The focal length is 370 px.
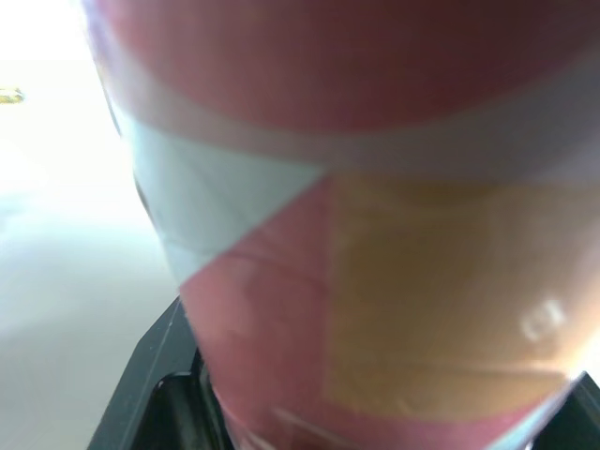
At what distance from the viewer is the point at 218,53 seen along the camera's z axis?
0.050 m

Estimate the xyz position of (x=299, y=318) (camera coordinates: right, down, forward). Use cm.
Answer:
(0.0, 1.4, 5.6)

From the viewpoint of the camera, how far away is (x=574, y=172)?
0.052m

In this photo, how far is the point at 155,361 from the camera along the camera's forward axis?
6.4 centimetres

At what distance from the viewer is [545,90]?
4.7 cm

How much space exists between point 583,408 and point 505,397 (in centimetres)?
1.4

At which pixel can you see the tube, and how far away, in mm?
[375,187], 51 mm

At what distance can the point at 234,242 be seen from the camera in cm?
5.9

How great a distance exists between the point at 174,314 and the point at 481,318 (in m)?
0.056

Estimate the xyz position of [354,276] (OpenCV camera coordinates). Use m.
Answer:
(0.008, 0.007, 0.053)

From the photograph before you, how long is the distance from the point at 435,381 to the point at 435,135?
3.8 centimetres

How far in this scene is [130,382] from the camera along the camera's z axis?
61mm

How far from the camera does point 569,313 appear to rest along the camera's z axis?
0.061m

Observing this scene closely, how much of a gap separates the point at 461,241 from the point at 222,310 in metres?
0.039

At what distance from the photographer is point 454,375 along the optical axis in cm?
5.7
